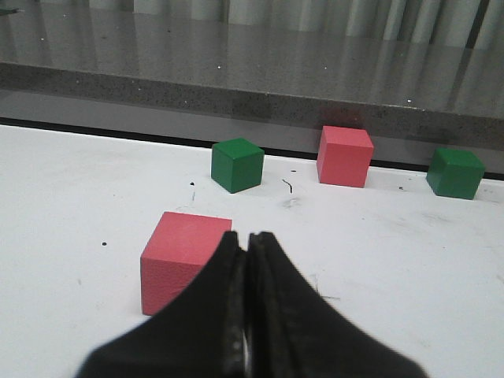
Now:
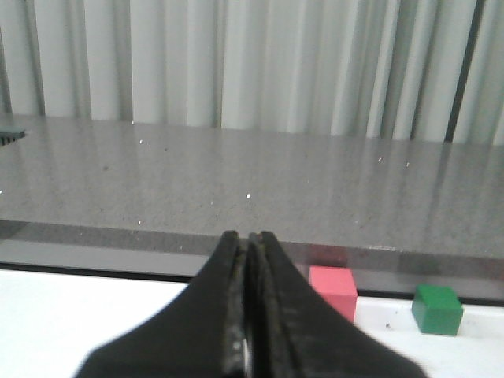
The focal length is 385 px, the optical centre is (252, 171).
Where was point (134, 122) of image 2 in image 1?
[134, 12]
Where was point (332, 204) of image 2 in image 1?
[349, 77]
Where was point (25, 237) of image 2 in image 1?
[17, 84]
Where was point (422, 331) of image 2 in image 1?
[437, 194]
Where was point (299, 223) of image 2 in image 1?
[313, 86]
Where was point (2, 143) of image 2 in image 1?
out of view
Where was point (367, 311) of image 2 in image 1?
[379, 176]
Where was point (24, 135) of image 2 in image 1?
[15, 12]
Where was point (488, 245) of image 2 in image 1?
out of view
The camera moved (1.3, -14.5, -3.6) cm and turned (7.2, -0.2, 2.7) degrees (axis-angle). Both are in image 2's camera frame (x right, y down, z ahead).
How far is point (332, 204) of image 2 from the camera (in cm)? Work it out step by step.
In image 1: (349, 77)
Lens distortion: small
Without the rotation = (349, 77) rotated by (-7.2, 0.2, -2.7) degrees = (345, 123)
Disparity in y = 123 − 204 = -81 px
Pixels from centre = 123 − 171 = -48 px
Depth = (focal length × move down − pixels from centre × move ahead) / disparity = (385 × (-14.5) − (-48) × (-3.6)) / (-81) = (-5582.5 − 172.8) / (-81) = -5755.3 / (-81) = 71.1 cm
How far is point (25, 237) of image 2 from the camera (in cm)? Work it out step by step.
In image 1: (17, 84)
Lens distortion: small
Without the rotation = (17, 84) rotated by (-7.2, 0.2, -2.7) degrees = (20, 145)
Disparity in y = 145 − 237 = -92 px
Pixels from centre = 145 − 171 = -26 px
Depth = (focal length × move down − pixels from centre × move ahead) / disparity = (385 × (-14.5) − (-26) × (-3.6)) / (-92) = (-5582.5 − 93.6) / (-92) = -5676.1 / (-92) = 61.7 cm
